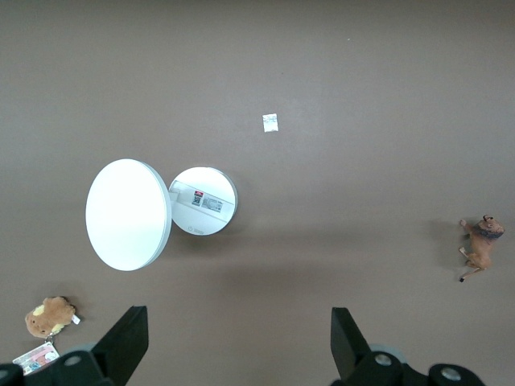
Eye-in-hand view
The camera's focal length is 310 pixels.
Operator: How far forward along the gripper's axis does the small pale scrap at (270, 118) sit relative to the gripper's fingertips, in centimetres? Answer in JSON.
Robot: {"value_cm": 39}
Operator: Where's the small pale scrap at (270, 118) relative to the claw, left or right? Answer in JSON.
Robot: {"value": "right"}
